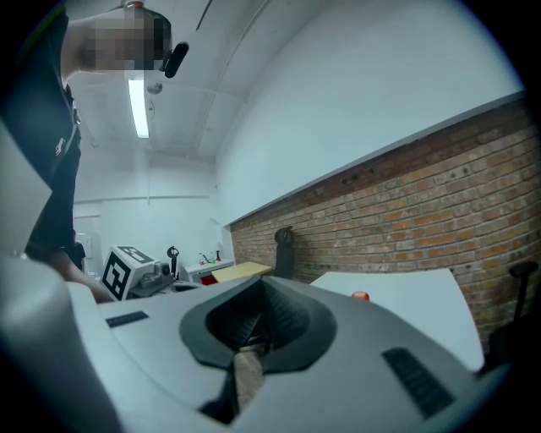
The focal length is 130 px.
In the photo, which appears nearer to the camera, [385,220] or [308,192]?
[385,220]

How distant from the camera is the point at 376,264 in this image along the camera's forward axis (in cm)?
60.9

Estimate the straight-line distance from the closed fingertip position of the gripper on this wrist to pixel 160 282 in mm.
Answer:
177

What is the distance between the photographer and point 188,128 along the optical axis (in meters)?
1.72

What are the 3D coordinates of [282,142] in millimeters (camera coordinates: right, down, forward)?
(117, -628, 1012)

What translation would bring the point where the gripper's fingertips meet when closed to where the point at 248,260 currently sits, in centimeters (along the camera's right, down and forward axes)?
(-32.3, 66.2, 181.7)

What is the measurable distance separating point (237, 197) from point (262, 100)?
1.28 metres

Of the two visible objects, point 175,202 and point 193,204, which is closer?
point 175,202

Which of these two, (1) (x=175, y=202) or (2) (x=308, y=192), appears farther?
(1) (x=175, y=202)

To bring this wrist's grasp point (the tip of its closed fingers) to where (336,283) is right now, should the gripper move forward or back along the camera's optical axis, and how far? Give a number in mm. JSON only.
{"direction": "forward", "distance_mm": 555}

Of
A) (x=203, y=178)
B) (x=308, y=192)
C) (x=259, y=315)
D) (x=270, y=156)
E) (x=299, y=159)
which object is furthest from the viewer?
(x=203, y=178)

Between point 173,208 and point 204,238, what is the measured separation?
0.79m

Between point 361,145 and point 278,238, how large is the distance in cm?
91.5

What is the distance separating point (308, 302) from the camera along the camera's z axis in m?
0.07

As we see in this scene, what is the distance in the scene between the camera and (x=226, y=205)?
84.96 inches

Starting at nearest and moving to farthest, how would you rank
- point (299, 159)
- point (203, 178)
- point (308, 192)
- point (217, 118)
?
point (299, 159)
point (308, 192)
point (217, 118)
point (203, 178)

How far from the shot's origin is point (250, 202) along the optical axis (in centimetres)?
149.2

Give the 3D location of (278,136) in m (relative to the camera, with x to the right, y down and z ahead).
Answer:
(0.085, -0.710, 1.045)

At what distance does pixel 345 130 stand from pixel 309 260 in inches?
38.19

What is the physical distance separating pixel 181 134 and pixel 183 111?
0.53 metres

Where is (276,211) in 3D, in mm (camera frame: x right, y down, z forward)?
(81, -36, 1335)

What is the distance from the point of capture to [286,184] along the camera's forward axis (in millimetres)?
1012

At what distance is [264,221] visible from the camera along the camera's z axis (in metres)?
1.53

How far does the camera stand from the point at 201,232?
7.192ft

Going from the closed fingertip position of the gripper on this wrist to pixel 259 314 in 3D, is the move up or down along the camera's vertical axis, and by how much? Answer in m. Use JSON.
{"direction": "down", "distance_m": 0.032}

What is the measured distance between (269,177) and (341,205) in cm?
68.8

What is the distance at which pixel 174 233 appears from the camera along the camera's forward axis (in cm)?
188.0
